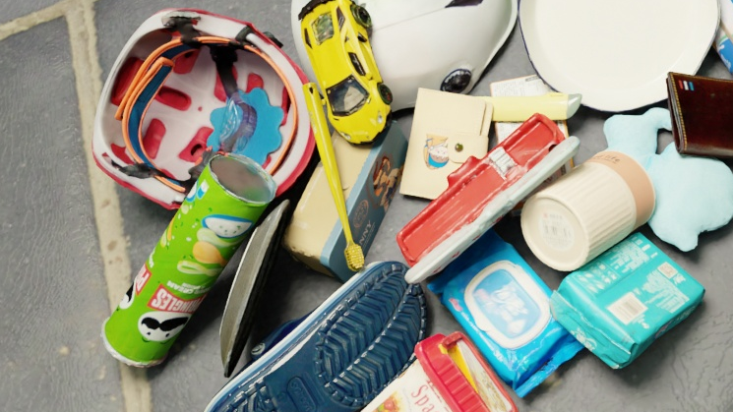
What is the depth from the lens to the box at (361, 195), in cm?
93.4
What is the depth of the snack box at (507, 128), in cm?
95.5
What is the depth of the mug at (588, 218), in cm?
85.5
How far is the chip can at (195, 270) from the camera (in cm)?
88.5
